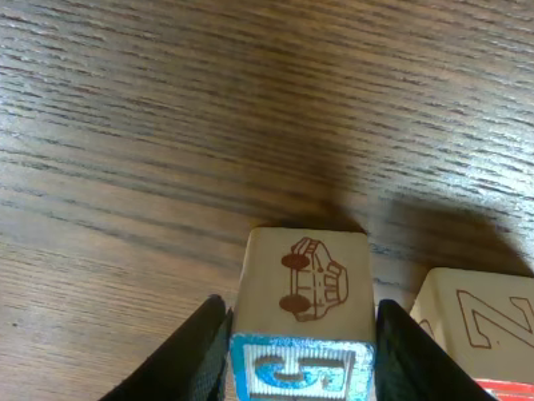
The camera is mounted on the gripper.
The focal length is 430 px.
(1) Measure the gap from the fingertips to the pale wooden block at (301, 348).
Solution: approximately 1.2cm
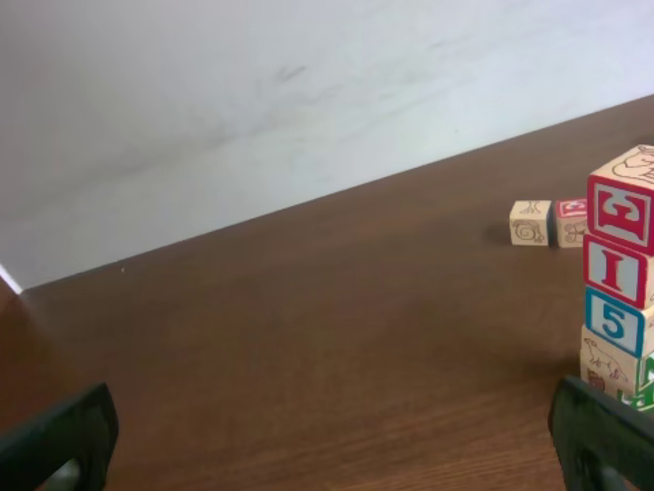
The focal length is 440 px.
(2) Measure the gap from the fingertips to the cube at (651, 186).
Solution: approximately 14.3cm
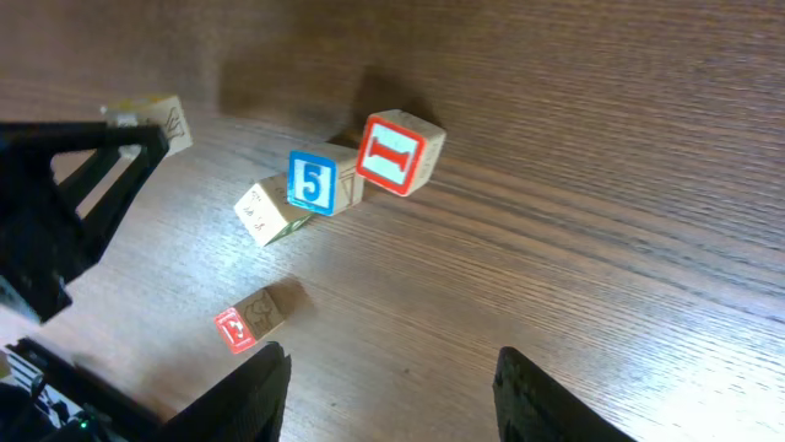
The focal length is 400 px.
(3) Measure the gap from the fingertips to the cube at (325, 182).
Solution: approximately 12.5cm
